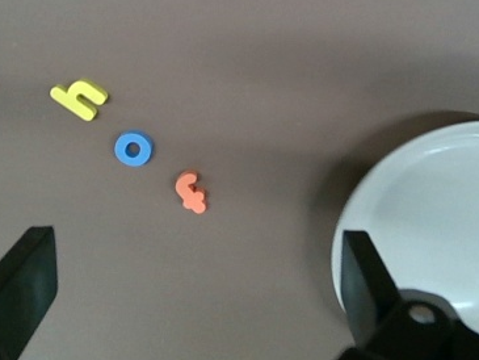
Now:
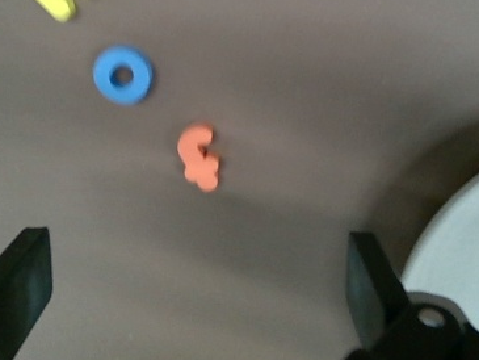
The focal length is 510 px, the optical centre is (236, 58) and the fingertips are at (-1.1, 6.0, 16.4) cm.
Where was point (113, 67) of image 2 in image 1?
[126, 145]
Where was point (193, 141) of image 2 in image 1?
[185, 182]
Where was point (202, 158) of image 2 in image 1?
[193, 192]
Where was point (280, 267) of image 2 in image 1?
[257, 256]
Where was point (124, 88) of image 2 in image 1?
[135, 156]
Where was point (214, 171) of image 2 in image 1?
[202, 199]
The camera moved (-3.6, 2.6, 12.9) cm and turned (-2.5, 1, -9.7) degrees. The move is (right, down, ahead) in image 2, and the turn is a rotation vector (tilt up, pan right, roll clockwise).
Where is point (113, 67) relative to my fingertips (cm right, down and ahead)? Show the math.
Same point in image 1: (126, 145)
Lens distortion: small
Without the rotation = (126, 145) rotated by (2.5, -1, 9.7) degrees = (106, 102)
Disparity in y = 102 - 67 = 35 px
Pixels from centre = 102 - 58 = 44 px
Depth = (focal length * move down - pixels from centre * move ahead) / disparity = (510 * 2.6 - 44 * 12.9) / 35 = (1326 - 567.6) / 35 = 758.4 / 35 = 21.7 cm
Right of the camera = (x - centre x) * depth / focal length = (113 - 236) * 21.7 / 510 = -5.2 cm
Down from the camera = (y - centre y) * depth / focal length = (67 - 58) * 21.7 / 510 = 0.4 cm
From the fingertips = (right, down, depth) - fingertips = (-5.2, 0.4, 21.7) - (-1.1, 6.0, 16.4) = (-4.1, -5.6, 5.3) cm
Between the fingers? no
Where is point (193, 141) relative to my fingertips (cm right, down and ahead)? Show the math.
Same point in image 1: (185, 182)
Lens distortion: small
Without the rotation = (185, 182) rotated by (2.5, -1, 9.7) degrees = (158, 148)
Disparity in x = 158 - 193 = -35 px
Pixels from centre = 158 - 236 = -78 px
Depth = (focal length * move right - pixels from centre * move ahead) / disparity = (510 * (-3.6) - (-78) * 12.9) / (-35) = (-1836 - (-1006.2)) / (-35) = -829.8 / (-35) = 23.7 cm
Right of the camera = (x - centre x) * depth / focal length = (193 - 236) * 23.7 / 510 = -2.0 cm
Down from the camera = (y - centre y) * depth / focal length = (141 - 58) * 23.7 / 510 = 3.9 cm
From the fingertips = (right, down, depth) - fingertips = (-2.0, 3.9, 23.7) - (-1.1, 6.0, 16.4) = (-0.9, -2.1, 7.3) cm
Between the fingers? no
